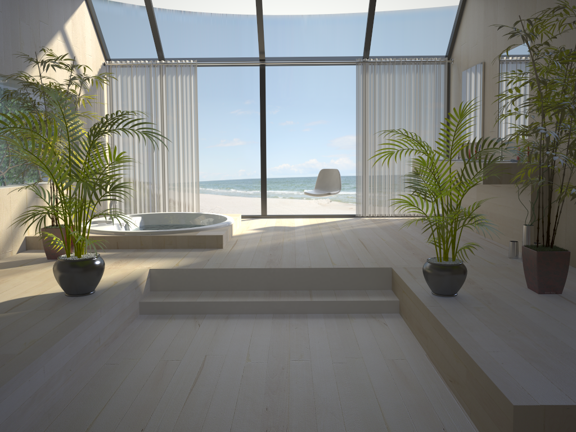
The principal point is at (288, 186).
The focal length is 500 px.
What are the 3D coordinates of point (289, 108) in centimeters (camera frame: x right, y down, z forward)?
(5, -264, 1686)

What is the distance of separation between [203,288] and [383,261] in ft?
4.67

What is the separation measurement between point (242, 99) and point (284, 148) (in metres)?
2.18

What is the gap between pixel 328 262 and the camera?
3.93 metres

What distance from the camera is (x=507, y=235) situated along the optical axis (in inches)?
179

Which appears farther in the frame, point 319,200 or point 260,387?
point 319,200

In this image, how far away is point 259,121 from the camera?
16.8 m

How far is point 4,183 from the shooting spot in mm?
4343

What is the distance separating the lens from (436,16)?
1593cm

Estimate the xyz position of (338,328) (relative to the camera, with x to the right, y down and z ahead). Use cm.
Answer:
(32, 92, 321)

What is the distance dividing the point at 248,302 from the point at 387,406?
1.49m

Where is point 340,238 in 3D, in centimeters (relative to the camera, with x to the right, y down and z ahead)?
(54, 53, 510)

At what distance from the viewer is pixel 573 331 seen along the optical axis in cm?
239

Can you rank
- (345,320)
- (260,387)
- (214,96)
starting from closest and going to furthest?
1. (260,387)
2. (345,320)
3. (214,96)

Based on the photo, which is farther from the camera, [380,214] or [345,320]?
[380,214]

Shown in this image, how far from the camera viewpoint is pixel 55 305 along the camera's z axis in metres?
2.86

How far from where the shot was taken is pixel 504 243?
15.1 feet

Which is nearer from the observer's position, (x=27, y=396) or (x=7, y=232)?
(x=27, y=396)

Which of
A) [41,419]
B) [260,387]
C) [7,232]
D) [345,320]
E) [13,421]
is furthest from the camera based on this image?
[7,232]

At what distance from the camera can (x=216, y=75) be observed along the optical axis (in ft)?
54.2

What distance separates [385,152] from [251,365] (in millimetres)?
1537

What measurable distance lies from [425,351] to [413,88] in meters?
4.43

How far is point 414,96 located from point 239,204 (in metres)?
11.1
